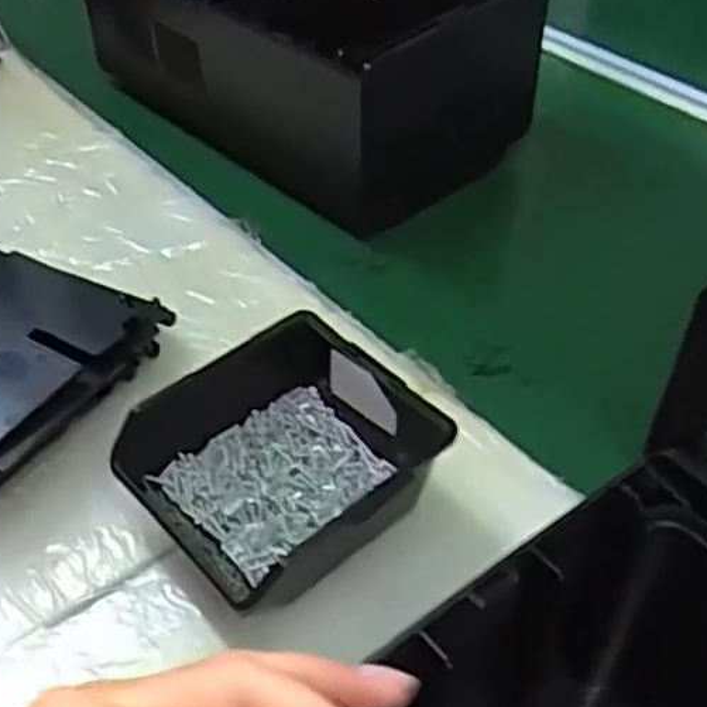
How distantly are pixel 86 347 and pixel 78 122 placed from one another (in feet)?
1.067

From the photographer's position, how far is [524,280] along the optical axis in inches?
44.66

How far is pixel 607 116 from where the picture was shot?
1002 mm

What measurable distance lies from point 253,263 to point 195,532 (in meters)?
0.226

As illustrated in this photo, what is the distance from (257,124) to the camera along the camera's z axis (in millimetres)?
736

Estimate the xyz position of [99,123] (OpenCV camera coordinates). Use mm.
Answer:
(-216, -195, 757)

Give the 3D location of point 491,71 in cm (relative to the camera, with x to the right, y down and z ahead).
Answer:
(9.6, -19.7, 63.7)

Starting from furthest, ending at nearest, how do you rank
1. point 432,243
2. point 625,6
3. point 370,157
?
point 625,6 → point 432,243 → point 370,157

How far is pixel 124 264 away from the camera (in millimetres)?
627

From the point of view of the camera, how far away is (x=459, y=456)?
48.4 cm

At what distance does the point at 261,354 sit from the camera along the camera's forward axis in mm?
481

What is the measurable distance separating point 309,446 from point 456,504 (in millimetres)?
83

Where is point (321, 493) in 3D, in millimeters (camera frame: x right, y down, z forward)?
(-17, 72, 464)

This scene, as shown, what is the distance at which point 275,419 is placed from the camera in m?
0.492

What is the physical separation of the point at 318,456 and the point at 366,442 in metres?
0.027

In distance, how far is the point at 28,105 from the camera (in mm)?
797

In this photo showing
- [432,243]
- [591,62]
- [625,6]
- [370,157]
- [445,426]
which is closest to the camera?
[445,426]

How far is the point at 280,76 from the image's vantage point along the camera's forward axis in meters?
0.649

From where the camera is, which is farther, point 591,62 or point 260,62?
point 591,62

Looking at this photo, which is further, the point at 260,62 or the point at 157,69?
the point at 157,69

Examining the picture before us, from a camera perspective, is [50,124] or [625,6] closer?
[50,124]

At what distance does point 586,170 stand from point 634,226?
0.097 meters

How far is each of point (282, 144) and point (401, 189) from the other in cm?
11.3
